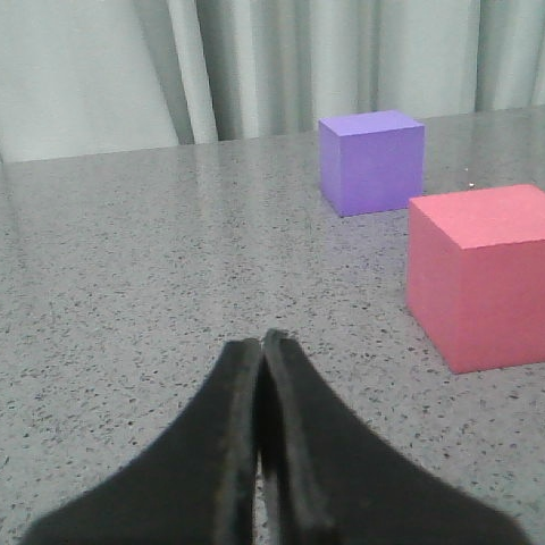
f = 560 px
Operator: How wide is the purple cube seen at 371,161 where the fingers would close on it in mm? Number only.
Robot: 83
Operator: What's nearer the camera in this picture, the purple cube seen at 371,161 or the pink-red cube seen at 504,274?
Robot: pink-red cube
